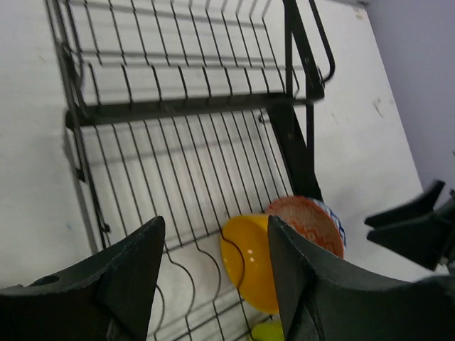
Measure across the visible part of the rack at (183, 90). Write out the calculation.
Physical size ≈ 29.3 cm
Opposite edges: (71, 170), (313, 170)
Apparent size = 313 - 71 = 242 px
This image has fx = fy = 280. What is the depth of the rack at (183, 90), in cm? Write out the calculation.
Depth = focal length × physical size / apparent size = 280 × 29.3 / 242 = 33.9 cm
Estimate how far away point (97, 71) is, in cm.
32.0
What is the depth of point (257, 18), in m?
0.485
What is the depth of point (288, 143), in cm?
40.3
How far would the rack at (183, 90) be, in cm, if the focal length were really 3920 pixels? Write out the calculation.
Depth = focal length × physical size / apparent size = 3920 × 29.3 / 242 = 474.6 cm
